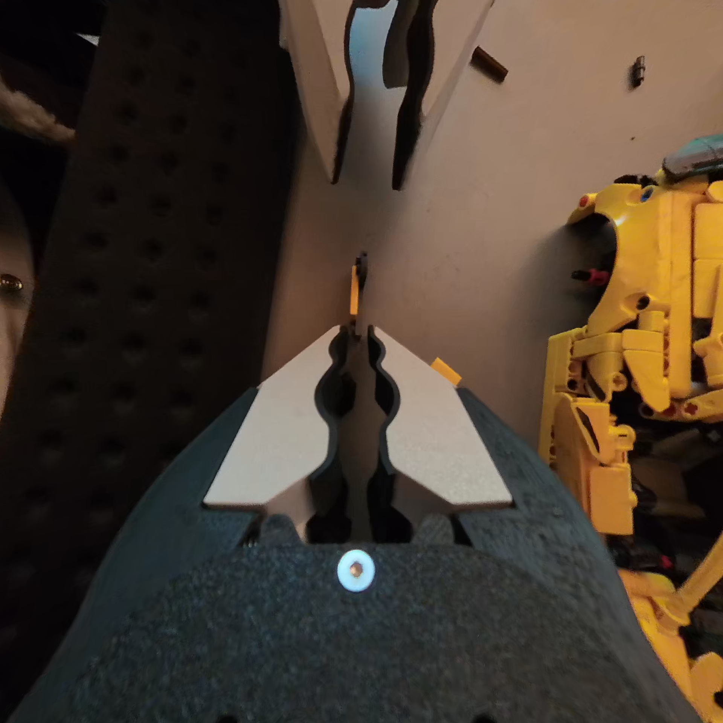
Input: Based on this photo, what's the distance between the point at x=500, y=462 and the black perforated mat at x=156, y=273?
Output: ~15.2 cm
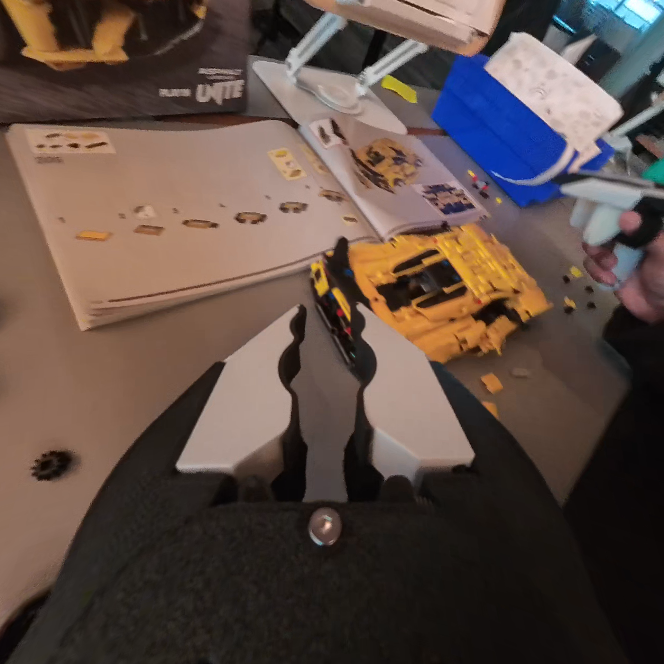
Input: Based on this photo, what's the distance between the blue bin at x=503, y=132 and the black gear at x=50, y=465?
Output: ~68.0 cm
